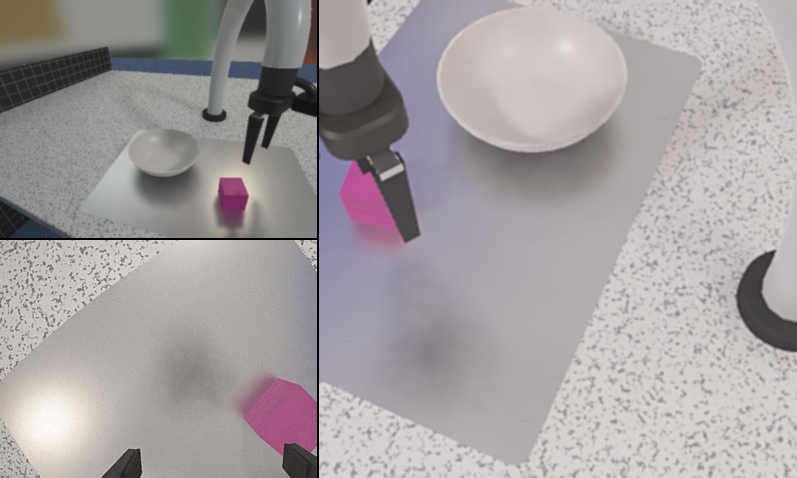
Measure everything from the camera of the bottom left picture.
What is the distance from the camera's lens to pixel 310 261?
183 millimetres

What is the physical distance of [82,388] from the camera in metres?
0.209

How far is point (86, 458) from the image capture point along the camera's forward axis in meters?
0.212

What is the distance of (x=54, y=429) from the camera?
214 mm

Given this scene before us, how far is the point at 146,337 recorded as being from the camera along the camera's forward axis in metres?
0.201

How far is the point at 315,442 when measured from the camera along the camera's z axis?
147mm

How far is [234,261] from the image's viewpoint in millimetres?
191

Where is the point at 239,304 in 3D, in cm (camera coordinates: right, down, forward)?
(6.5, -4.4, 19.2)

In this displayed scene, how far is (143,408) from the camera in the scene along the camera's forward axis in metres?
0.204

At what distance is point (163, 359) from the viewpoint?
7.88 inches
